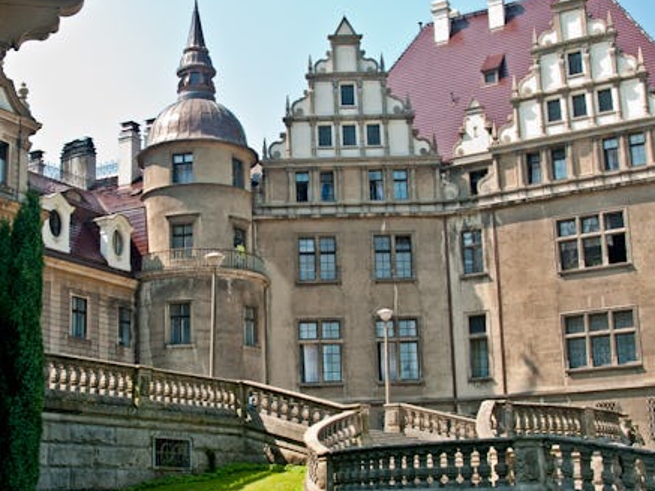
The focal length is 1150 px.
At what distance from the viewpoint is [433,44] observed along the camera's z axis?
46658 millimetres

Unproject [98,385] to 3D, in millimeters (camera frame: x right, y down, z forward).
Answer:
(-4235, 2588, 21014)

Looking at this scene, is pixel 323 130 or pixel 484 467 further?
pixel 323 130

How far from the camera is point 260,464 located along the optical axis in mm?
23493

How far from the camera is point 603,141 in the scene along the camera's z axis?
37915 mm

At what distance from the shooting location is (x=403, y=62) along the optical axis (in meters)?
47.2

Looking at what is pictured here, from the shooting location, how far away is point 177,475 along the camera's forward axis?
22293mm

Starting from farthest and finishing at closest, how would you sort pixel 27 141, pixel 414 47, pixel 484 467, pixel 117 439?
pixel 414 47, pixel 27 141, pixel 117 439, pixel 484 467

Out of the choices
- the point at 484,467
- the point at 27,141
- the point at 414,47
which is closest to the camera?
the point at 484,467

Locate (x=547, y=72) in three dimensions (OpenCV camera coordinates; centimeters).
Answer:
(736, -579, 3893)

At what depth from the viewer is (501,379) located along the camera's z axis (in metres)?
38.0

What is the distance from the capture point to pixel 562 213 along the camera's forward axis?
3818cm

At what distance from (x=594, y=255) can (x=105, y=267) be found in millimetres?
15755

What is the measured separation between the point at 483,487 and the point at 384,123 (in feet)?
80.0

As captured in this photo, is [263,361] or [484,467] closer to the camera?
[484,467]

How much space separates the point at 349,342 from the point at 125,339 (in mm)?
7503

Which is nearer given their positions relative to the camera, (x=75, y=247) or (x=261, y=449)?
(x=261, y=449)

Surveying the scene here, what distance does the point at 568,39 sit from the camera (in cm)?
3856

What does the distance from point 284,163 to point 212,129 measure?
2917 mm

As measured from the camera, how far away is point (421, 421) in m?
25.9

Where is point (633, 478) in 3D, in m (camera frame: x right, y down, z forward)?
(4.39, 3.36, 16.73)

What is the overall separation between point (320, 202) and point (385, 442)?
16.4 metres

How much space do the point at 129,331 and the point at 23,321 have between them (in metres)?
26.2
